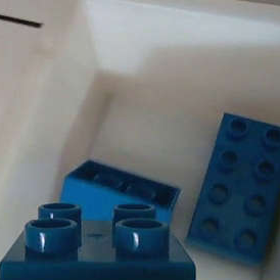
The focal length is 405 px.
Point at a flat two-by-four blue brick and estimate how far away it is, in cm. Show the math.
Location: (241, 186)
Endpoints: (223, 255), (260, 121)
Apparent size = sqrt((260 - 223)^2 + (255 - 121)^2) = 139 px
Physical size ≈ 6.4 cm
Depth = focal length * physical size / apparent size = 405 * 6.4 / 139 = 18.6 cm
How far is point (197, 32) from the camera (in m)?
0.156
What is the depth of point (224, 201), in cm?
17.7
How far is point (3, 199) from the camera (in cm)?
14.3
